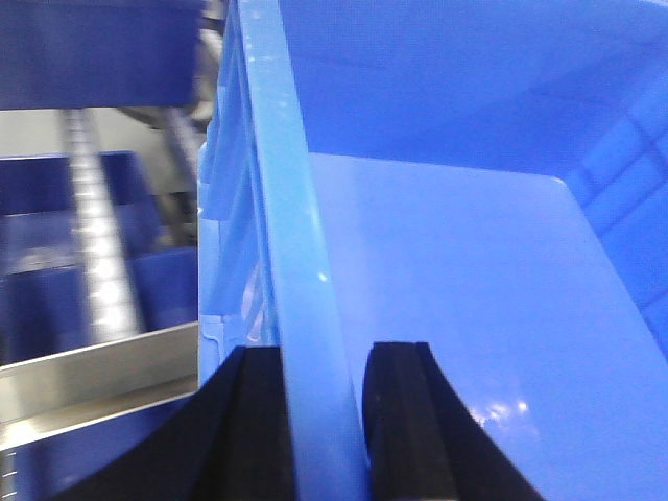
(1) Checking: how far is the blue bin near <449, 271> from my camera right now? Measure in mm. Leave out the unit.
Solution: 349
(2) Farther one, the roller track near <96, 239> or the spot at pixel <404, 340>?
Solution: roller track near <96, 239>
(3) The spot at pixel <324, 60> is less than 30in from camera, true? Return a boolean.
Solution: True
